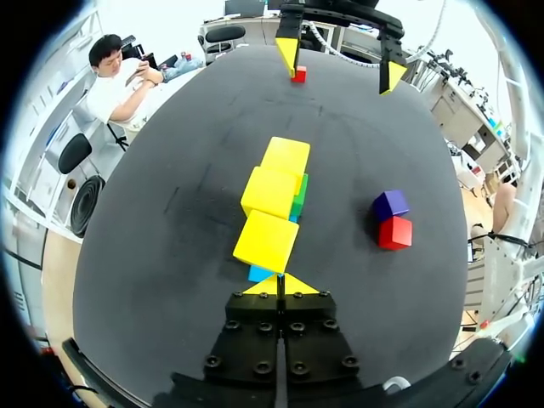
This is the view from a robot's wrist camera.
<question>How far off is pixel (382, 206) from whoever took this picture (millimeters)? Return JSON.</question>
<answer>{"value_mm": 190}</answer>
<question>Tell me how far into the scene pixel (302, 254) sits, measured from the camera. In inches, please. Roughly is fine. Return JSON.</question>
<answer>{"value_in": 7}</answer>
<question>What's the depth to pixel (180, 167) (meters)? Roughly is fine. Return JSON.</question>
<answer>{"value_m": 0.22}</answer>
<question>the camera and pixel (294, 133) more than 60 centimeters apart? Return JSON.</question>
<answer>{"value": false}</answer>
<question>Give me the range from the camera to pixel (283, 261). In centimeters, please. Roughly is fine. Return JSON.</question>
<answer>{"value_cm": 10}</answer>
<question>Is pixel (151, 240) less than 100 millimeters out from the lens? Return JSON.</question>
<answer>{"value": false}</answer>
